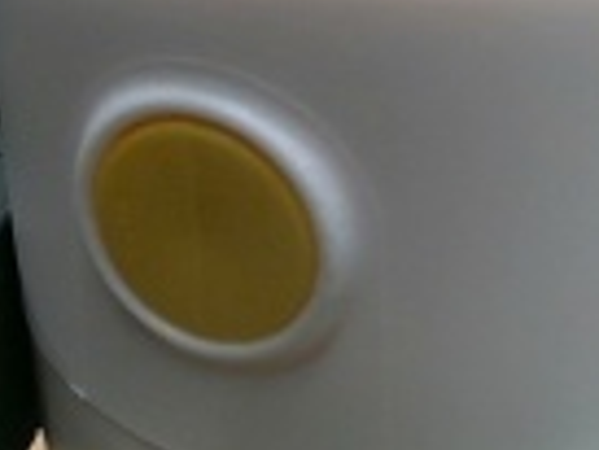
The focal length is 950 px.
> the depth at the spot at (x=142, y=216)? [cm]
I'd estimate 6.0 centimeters.
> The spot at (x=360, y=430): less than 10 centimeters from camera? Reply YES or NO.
YES
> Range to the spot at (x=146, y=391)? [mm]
Approximately 67 millimeters.
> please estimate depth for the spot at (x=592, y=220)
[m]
Depth: 0.058 meters.
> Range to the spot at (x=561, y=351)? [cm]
It's roughly 6.2 centimeters from the lens.
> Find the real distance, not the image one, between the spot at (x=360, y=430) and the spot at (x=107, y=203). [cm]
Straight line: 2.2 centimeters.
